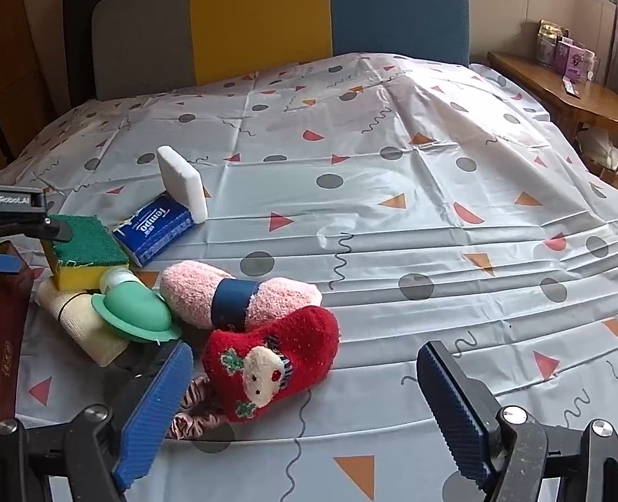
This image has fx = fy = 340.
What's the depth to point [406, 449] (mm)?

about 183 mm

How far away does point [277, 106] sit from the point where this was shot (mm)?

about 580 mm

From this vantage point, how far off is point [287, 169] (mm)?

about 414 mm

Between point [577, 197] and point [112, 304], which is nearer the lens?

point [112, 304]

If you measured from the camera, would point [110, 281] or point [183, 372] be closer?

point [183, 372]

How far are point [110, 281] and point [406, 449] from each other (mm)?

about 252 mm

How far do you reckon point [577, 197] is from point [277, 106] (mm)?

about 510 mm

